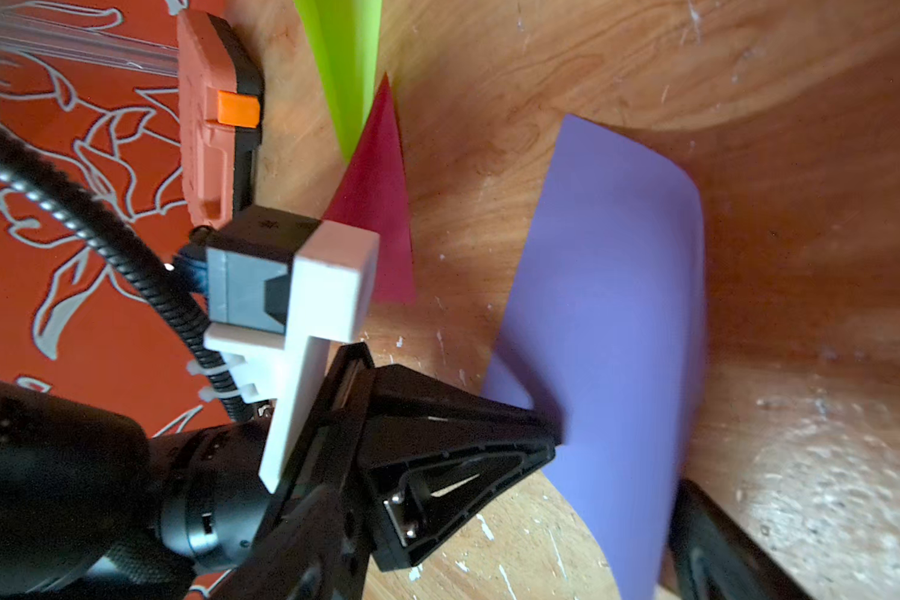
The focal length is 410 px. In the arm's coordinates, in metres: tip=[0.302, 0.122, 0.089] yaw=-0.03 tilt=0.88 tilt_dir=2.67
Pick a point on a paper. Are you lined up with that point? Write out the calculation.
Paper: at (599, 353)
Spot straight below the gripper: (664, 407)
Offset right in the picture ≈ -0.028 m
Offset up in the picture ≈ 0.012 m
Picture right, in the arm's axes = (cos(yaw), sin(yaw)) = (cos(-0.03), sin(-0.03)) = (1.000, -0.030)
Picture up, in the arm's axes = (-sin(yaw), cos(yaw)) = (0.030, 1.000)
Move = offset right × picture right + offset up × picture up = -0.028 × (1.000, -0.030) + 0.012 × (0.030, 1.000) = (-0.028, 0.013) m
New position = tip + move = (0.302, 0.122) + (-0.028, 0.013) = (0.274, 0.135) m
Distance to move = √((-0.028)² + 0.013²) = 0.031 m
Lined up (within 0.02 m)? 0.031 ≥ 0.02, so no
